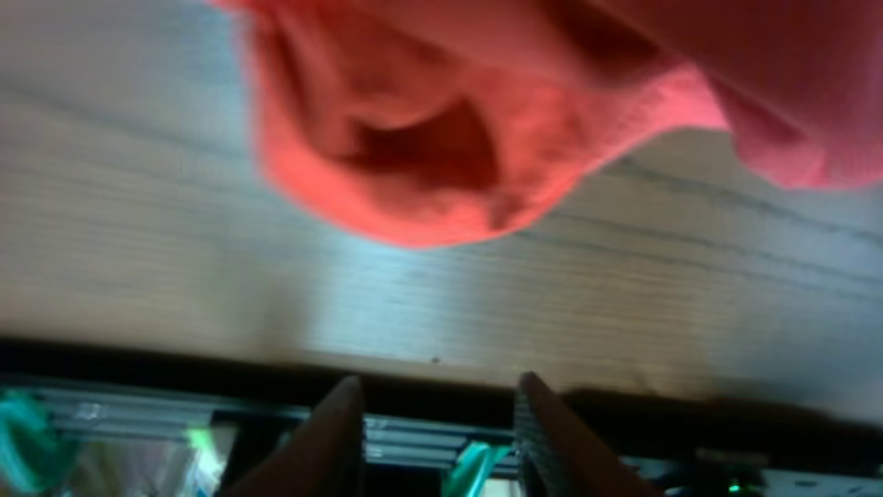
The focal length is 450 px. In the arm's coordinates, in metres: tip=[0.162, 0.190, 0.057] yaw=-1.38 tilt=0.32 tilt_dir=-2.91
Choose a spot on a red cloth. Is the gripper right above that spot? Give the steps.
Red cloth: pixel (446, 105)
Spot straight below the gripper: (435, 200)
Offset right in the image ≈ 0.002 m
Offset up in the image ≈ 0.039 m
Image right, in the arm's axes = (cos(yaw), sin(yaw)) = (cos(-1.38), sin(-1.38)) = (0.190, -0.982)
Image up, in the arm's axes = (-sin(yaw), cos(yaw)) = (0.982, 0.190)
Move = offset right × image right + offset up × image up = 0.002 × (0.190, -0.982) + 0.039 × (0.982, 0.190) = (0.039, 0.005) m
New position = tip + move = (0.162, 0.190) + (0.039, 0.005) = (0.201, 0.195) m
Distance to move = √(0.039² + 0.005²) = 0.039 m
Lined up (within 0.02 m)? 0.039 ≥ 0.02, so no
